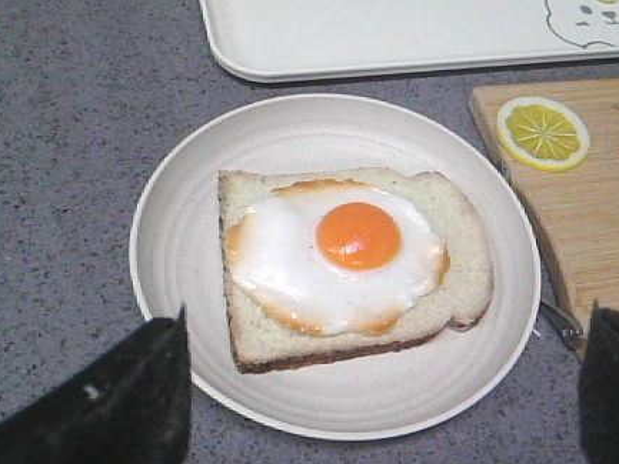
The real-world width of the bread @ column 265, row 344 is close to 132 mm.
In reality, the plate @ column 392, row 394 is 194 mm wide.
